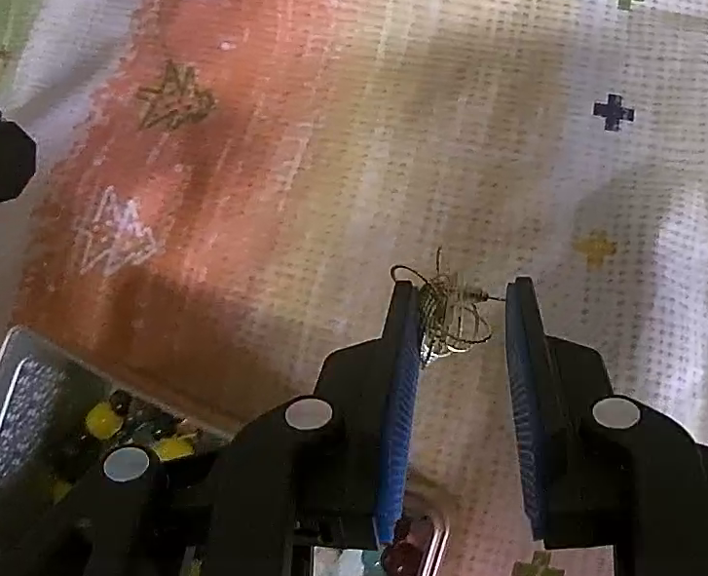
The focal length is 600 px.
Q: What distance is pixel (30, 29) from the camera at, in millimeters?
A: Approx. 280 mm.
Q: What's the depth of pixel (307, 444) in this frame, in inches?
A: Approx. 3.2 in.
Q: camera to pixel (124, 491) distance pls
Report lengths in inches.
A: Approx. 2.9 in.
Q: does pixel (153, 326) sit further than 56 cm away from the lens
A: No.
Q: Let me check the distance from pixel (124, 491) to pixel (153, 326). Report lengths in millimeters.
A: Approx. 169 mm.
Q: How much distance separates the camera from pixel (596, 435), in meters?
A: Approx. 0.076 m.
